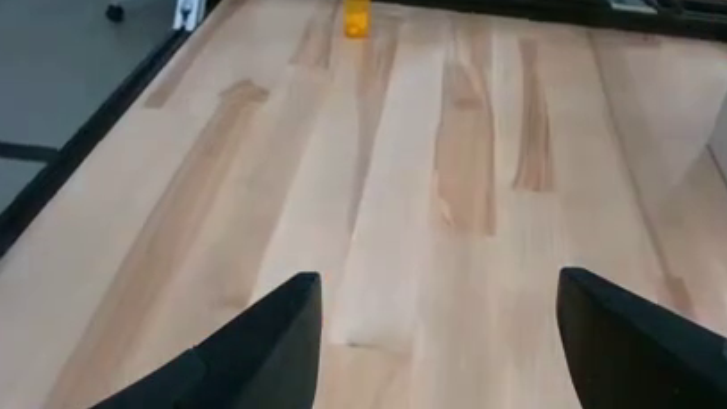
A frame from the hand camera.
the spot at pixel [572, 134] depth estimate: 17.2 inches
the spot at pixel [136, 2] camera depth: 94.5 inches
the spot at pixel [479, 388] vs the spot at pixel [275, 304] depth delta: 7.2 inches
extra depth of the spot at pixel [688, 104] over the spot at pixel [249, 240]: 5.2 inches
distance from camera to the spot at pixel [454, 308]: 12.2 inches
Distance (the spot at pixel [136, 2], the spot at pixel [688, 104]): 93.6 inches
